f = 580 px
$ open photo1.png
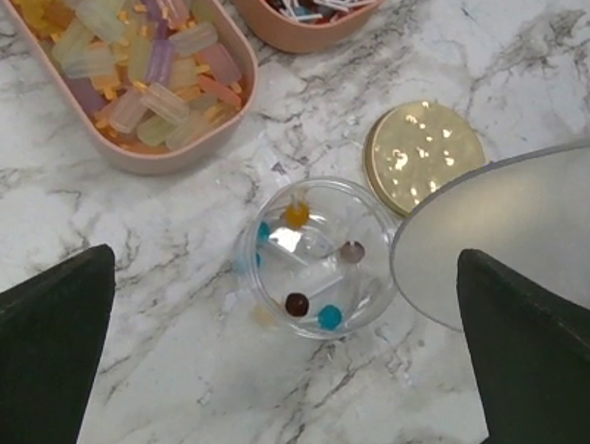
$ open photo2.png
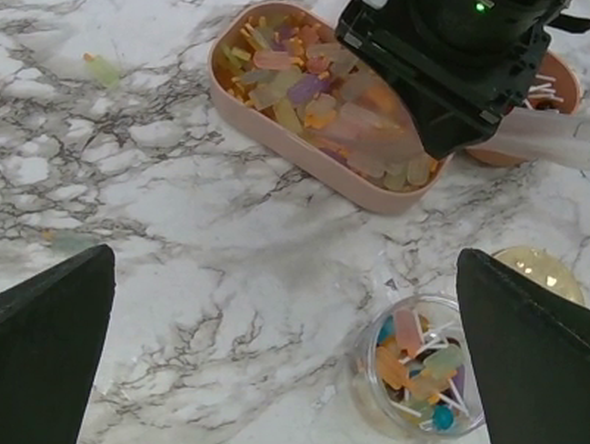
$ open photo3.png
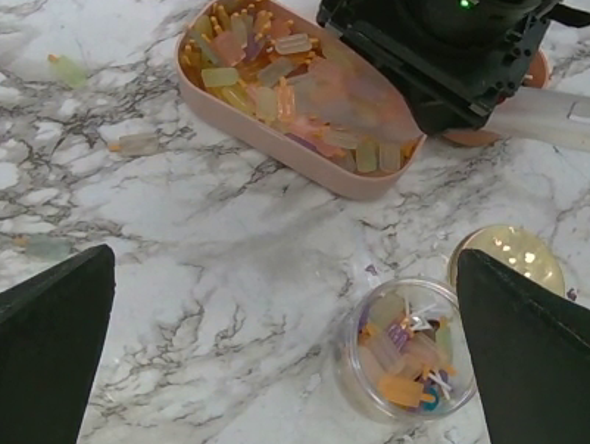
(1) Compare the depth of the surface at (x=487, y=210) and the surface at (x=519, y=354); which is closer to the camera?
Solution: Out of the surface at (x=487, y=210) and the surface at (x=519, y=354), closest to the camera is the surface at (x=519, y=354).
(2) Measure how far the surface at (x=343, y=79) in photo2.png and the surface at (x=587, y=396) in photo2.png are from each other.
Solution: A straight line from the surface at (x=343, y=79) in photo2.png to the surface at (x=587, y=396) in photo2.png would be 0.378 meters long.
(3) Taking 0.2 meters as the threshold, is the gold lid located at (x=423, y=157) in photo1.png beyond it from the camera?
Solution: Yes
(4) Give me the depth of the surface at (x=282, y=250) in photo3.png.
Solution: From where the picture was taken, the surface at (x=282, y=250) in photo3.png is about 0.411 meters away.
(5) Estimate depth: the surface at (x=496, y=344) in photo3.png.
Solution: The surface at (x=496, y=344) in photo3.png has a depth from the camera of 0.119 meters.
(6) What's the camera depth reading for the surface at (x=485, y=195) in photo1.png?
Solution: The surface at (x=485, y=195) in photo1.png appears at a camera distance of 0.170 meters.
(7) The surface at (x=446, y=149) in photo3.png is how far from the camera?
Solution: The surface at (x=446, y=149) in photo3.png has a depth from the camera of 0.456 meters.
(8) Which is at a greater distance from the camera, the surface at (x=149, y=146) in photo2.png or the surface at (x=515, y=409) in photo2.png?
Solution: In terms of distance to the camera, between the surface at (x=149, y=146) in photo2.png and the surface at (x=515, y=409) in photo2.png the larger belongs to the surface at (x=149, y=146) in photo2.png.
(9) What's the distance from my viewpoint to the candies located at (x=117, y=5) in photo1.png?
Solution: Relative to the camera, the candies located at (x=117, y=5) in photo1.png sits at a depth of 0.331 meters.
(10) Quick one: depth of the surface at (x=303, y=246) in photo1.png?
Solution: Looking through the camera, the surface at (x=303, y=246) in photo1.png is about 0.357 meters away.
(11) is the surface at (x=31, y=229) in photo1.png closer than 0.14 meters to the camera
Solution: No
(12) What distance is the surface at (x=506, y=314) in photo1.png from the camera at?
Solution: The distance between the lens and the surface at (x=506, y=314) in photo1.png is 0.112 meters.
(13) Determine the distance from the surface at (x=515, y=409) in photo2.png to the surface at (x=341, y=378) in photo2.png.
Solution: The surface at (x=515, y=409) in photo2.png and the surface at (x=341, y=378) in photo2.png sit about 0.286 meters from each other.
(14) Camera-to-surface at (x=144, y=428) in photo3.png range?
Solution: The estimated depth of the surface at (x=144, y=428) in photo3.png from the camera is 0.361 meters.
